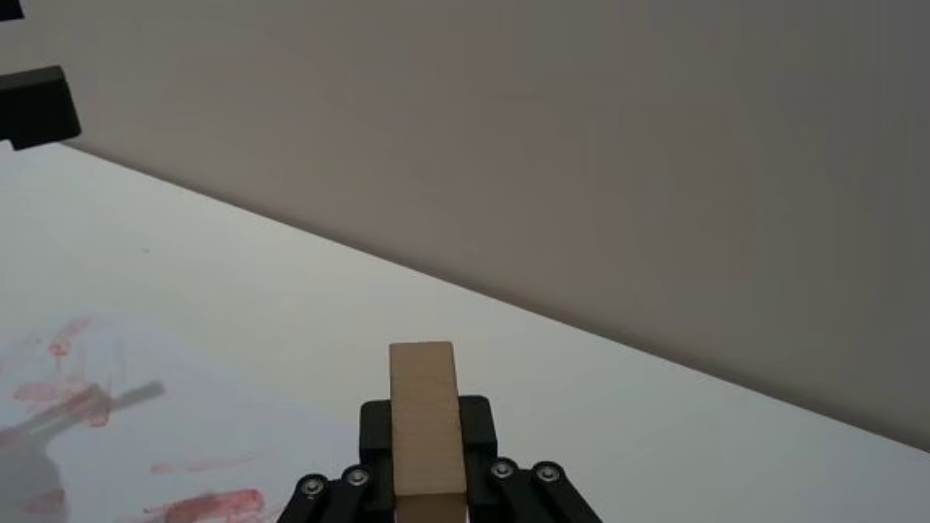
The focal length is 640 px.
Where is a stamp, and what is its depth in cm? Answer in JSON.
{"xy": [426, 432], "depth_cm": 15.3}
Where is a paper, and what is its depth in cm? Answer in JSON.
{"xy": [38, 465], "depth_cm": 29.4}
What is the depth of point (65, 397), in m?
0.332
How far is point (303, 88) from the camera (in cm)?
45.9
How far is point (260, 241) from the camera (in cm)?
48.1
